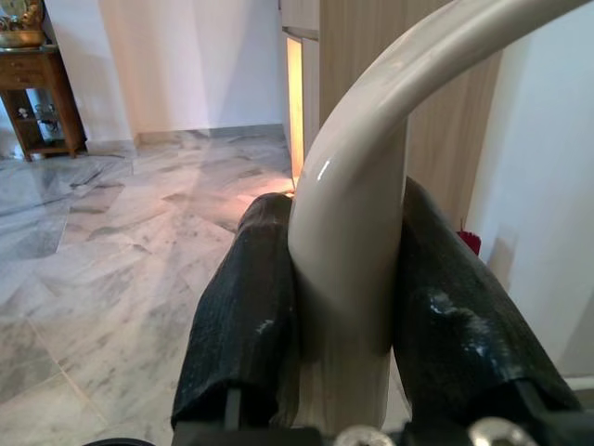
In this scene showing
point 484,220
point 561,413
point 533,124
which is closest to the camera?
point 561,413

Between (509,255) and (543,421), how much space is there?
98.2 centimetres

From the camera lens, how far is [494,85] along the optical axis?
936 mm

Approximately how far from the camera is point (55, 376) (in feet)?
3.150

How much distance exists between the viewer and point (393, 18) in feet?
2.823

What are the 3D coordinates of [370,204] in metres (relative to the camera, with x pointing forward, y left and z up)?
(0.060, -0.012, 0.002)

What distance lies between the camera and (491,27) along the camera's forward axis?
6.6 cm

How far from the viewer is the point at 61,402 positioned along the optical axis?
2.941 feet

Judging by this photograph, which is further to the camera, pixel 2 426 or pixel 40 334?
pixel 40 334

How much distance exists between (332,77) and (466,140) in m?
0.400

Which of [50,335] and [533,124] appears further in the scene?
[50,335]

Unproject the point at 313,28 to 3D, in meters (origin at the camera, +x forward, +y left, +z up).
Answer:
(0.975, -0.040, 0.494)

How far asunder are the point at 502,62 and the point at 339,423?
1.044 meters

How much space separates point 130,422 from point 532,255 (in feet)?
3.253

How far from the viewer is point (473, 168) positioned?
3.387 feet

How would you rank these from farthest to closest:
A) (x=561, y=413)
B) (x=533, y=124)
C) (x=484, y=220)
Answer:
(x=484, y=220) > (x=533, y=124) > (x=561, y=413)

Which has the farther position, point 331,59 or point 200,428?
point 331,59

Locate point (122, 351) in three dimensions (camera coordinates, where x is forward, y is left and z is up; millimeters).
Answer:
(1021, 482, -370)

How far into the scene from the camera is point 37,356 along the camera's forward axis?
1.017 meters

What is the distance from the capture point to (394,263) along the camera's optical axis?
0.067 meters

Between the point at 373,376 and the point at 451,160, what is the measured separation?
1040 millimetres

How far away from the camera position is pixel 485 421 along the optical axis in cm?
6.6

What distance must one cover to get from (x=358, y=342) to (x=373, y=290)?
12 millimetres
